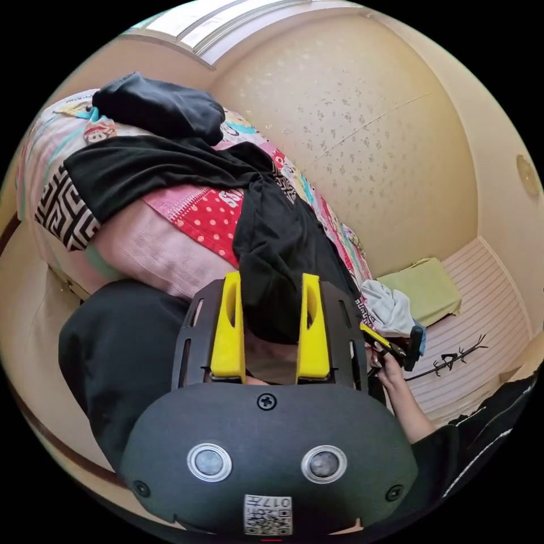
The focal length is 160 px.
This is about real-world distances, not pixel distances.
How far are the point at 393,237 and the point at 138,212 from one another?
2254 millimetres

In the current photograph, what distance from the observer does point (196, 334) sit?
0.074 m

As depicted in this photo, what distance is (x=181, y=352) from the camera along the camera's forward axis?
6.7 cm

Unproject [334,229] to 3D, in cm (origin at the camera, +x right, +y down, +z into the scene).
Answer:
(44.2, -34.7, 108.7)

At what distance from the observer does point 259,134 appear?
39.99 inches

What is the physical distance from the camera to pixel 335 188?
4.499 feet

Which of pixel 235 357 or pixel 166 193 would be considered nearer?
pixel 235 357

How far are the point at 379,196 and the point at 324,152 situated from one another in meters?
0.740

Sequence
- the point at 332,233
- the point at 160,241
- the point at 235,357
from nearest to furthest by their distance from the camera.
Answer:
the point at 235,357, the point at 160,241, the point at 332,233

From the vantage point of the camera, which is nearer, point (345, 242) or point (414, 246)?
point (345, 242)

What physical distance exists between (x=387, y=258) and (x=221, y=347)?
239.2 cm

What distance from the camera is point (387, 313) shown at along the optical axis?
0.603 meters

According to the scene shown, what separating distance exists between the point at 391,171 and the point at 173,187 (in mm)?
1873

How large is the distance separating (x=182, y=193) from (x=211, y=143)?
0.604ft

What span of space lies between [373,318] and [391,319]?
0.267 feet

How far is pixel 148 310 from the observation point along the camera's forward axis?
0.109 m

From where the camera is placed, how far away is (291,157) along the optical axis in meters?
1.218

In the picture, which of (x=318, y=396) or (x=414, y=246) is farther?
(x=414, y=246)

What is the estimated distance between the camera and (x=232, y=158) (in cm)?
32.7

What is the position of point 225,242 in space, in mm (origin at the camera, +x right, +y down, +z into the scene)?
(-57, -41, 182)

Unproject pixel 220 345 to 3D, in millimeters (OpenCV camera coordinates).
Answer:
(-25, 33, 71)

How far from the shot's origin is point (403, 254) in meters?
1.765

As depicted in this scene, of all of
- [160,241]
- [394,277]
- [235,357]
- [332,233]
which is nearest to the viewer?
[235,357]
